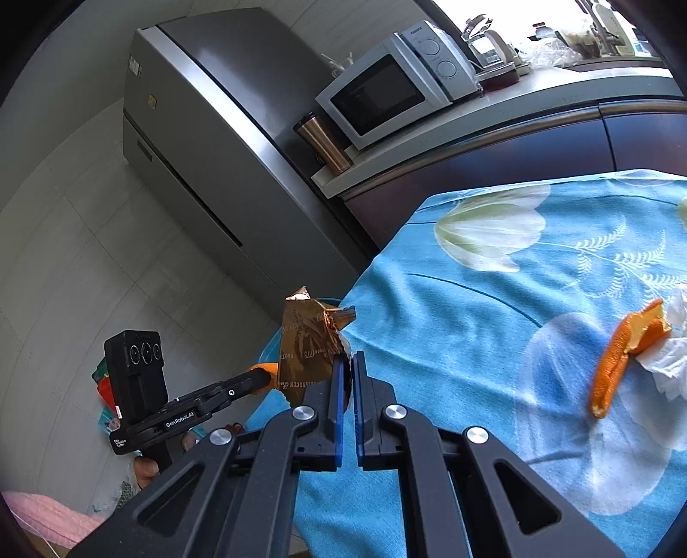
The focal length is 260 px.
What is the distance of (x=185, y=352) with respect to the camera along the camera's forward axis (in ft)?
4.02

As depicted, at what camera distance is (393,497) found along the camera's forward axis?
13.2cm

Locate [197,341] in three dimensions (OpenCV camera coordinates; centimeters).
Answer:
(-81.3, 24.1, 128.0)

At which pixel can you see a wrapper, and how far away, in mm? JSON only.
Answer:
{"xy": [307, 348], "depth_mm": 145}

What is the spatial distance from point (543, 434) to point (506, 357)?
63 millimetres

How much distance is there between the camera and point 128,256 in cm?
103.2

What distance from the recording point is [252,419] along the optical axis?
11.32 inches

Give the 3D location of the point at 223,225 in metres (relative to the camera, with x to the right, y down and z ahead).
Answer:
(-0.523, -0.309, 1.014)

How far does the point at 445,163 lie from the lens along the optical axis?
487mm

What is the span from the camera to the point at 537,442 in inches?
3.98

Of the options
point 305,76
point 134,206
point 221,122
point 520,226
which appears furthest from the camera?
point 134,206

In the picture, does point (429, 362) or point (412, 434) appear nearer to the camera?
point (412, 434)

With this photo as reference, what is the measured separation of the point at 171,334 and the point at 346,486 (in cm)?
138.2

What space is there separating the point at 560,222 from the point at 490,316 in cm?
12.7

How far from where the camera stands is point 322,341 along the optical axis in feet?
0.45

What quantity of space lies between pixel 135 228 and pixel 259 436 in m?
1.54

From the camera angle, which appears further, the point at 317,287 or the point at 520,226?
the point at 317,287

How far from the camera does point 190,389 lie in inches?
48.01
